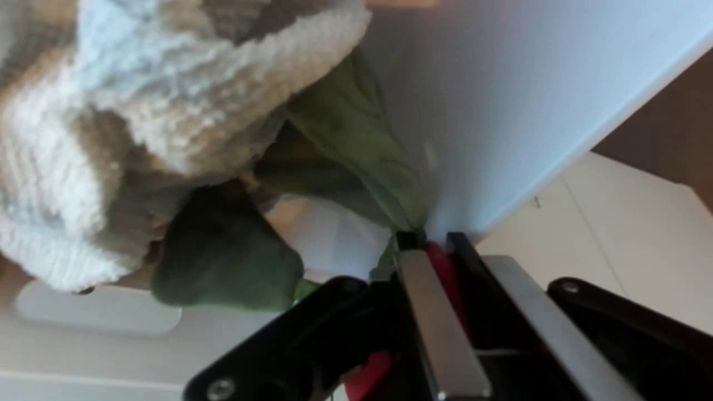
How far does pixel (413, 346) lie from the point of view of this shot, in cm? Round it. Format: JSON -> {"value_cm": 9}
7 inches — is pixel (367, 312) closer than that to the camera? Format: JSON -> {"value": true}
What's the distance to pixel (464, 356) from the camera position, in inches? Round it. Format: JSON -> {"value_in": 3}
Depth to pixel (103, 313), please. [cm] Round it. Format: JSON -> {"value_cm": 29}
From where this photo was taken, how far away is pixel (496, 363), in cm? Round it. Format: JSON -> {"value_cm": 9}
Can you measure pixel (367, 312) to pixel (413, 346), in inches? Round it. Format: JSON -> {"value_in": 1}
